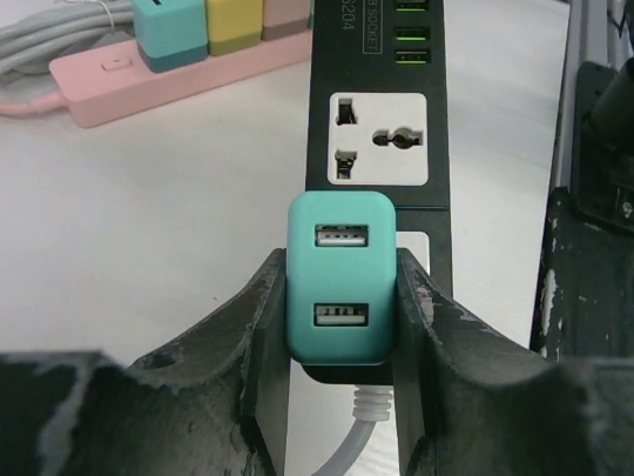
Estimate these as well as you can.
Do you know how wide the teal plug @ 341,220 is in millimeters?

Approximately 24 mm.

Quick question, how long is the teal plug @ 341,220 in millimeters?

Roughly 39 mm.

